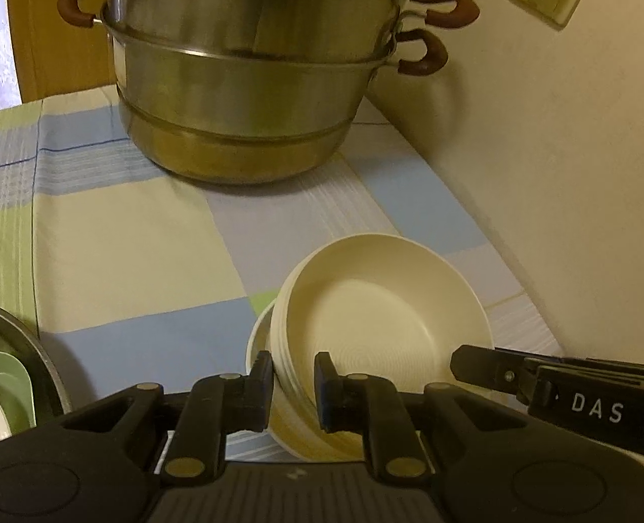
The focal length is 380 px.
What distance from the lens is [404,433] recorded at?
2.86 inches

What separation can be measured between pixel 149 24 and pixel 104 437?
0.274m

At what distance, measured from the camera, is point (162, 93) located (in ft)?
0.855

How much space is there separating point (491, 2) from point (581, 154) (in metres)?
0.204

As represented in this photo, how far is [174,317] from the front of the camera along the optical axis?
0.267 meters

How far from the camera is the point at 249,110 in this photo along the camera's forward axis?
0.273 m

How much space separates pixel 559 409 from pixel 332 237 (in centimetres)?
27.4

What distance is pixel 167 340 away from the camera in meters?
0.255

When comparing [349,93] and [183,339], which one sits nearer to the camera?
[183,339]

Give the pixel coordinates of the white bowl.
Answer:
(258, 347)

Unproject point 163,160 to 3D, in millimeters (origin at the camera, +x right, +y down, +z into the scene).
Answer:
(-145, -95, 319)

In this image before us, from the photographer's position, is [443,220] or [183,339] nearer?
[183,339]

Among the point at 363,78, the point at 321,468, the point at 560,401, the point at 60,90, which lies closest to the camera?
the point at 321,468

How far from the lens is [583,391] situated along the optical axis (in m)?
0.099

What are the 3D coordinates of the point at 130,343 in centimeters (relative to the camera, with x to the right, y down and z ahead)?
(-13.8, 5.9, 24.4)

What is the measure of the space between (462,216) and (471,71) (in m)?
0.183

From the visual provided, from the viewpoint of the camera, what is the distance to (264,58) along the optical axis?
9.41 inches

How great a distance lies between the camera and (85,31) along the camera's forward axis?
339 millimetres
